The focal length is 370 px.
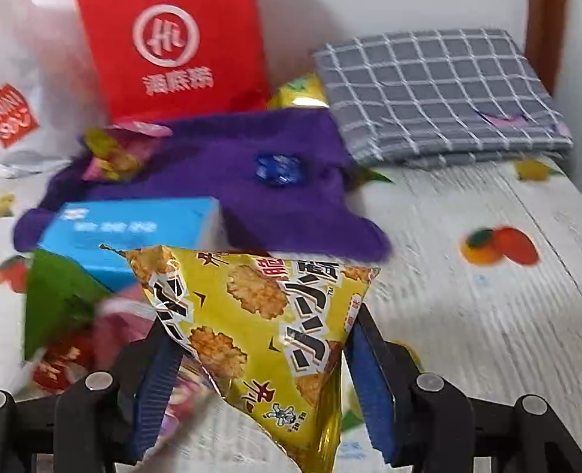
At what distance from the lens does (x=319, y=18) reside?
48.1 cm

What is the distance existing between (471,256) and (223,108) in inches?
13.94

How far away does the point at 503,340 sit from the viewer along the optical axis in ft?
0.756

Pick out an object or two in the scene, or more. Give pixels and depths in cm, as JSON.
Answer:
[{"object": "yellow triangular cracker packet", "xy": [263, 337], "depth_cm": 9.4}]

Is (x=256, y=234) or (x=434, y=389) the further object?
(x=256, y=234)

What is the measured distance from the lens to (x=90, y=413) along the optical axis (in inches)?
2.38

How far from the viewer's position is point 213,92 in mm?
449

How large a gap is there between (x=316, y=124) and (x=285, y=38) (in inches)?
7.19

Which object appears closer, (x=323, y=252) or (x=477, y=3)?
(x=323, y=252)

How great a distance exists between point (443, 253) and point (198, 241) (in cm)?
20.3

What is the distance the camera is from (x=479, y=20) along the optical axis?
468mm

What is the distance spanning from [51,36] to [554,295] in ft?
2.198

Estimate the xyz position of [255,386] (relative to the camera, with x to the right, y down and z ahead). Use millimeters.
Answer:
(-9, 40, 92)

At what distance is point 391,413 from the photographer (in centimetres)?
7.1

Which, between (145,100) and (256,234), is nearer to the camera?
(256,234)

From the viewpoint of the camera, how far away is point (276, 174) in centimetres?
37.4

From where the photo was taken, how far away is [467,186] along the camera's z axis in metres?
0.367

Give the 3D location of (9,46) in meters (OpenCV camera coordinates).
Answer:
(-0.369, -0.248, 0.332)
